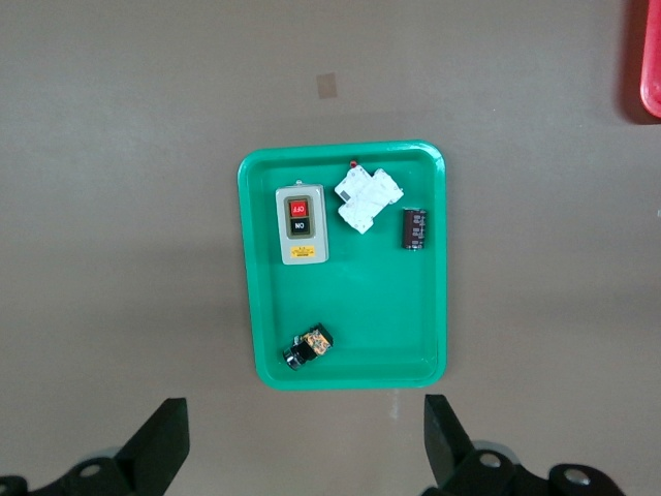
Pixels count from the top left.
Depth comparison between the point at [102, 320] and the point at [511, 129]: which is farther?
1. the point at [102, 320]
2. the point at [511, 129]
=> 1
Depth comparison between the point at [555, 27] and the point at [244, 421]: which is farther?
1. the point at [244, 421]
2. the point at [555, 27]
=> 1
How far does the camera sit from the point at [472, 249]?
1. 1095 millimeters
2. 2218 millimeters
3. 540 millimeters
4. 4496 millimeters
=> 3
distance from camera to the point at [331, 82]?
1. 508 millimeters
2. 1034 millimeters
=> 1
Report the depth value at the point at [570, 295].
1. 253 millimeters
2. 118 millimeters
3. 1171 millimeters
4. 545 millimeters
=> 4
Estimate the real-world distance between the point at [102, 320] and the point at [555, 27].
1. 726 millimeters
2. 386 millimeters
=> 1
